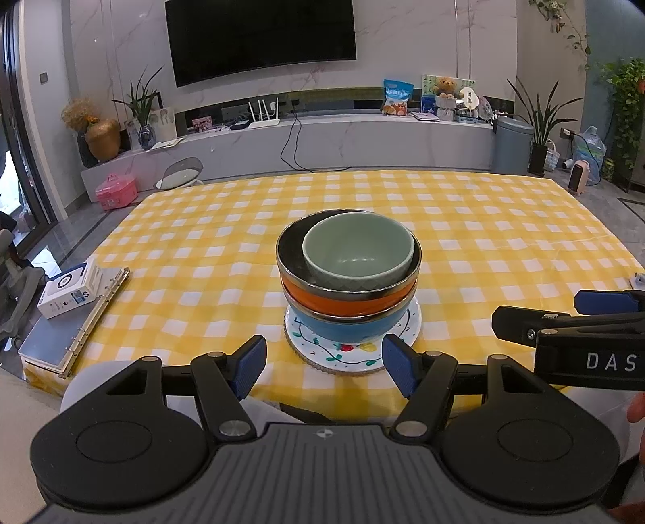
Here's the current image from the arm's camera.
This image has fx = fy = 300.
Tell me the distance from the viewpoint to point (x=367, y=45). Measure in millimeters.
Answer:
1528 millimeters.
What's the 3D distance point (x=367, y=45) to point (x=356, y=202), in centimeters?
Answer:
162.9 centimeters.
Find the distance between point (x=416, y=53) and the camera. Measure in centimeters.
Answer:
153.4 centimeters.
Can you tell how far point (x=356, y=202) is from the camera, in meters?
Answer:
0.589 meters.
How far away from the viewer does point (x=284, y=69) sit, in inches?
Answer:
65.5 inches.
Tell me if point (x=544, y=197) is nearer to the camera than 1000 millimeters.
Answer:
Yes.
